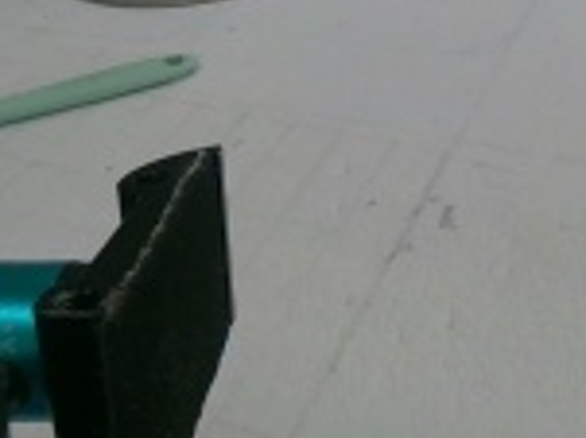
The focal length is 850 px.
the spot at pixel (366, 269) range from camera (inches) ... 9.6
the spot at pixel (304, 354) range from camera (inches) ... 8.8
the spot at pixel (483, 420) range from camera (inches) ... 7.9
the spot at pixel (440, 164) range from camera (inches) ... 10.8
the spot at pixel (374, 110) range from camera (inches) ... 11.9
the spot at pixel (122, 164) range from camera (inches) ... 11.7
